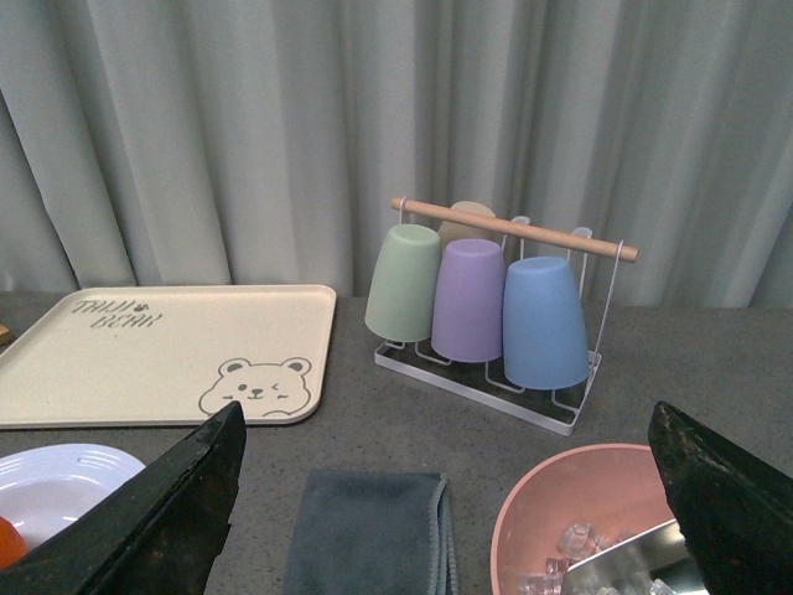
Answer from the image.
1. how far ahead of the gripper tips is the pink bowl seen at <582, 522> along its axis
147 millimetres
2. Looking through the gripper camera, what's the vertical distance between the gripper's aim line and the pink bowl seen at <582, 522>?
Down: 237 millimetres
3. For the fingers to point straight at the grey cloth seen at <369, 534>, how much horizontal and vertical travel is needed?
Left: 29 millimetres, down: 268 millimetres
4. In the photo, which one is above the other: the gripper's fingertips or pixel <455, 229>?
Pixel <455, 229>
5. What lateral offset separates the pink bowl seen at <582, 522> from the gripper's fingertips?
Right: 123 millimetres
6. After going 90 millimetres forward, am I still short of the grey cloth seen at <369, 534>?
Yes
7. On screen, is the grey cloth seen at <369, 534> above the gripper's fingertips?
No
